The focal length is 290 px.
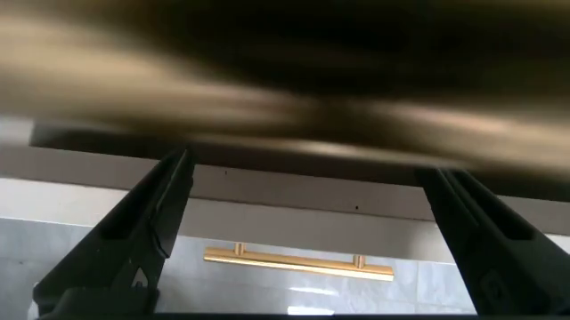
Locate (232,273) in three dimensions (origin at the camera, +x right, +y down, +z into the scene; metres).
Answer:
(-0.116, 0.256, 0.650)

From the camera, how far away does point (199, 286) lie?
63.9 centimetres

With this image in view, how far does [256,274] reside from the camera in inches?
25.64

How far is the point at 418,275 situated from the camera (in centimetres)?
65.4

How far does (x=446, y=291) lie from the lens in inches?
25.63

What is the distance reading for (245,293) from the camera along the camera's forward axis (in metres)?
0.649

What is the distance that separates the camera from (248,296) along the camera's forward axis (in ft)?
2.127

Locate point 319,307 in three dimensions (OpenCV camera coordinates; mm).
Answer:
(81, 333, 650)

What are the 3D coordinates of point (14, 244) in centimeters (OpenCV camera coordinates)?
(-60.2, 18.9, 64.4)

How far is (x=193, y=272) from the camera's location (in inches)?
25.38

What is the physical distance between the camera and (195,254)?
0.651 meters

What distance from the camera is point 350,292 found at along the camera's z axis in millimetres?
652

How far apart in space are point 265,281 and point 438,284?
0.392m
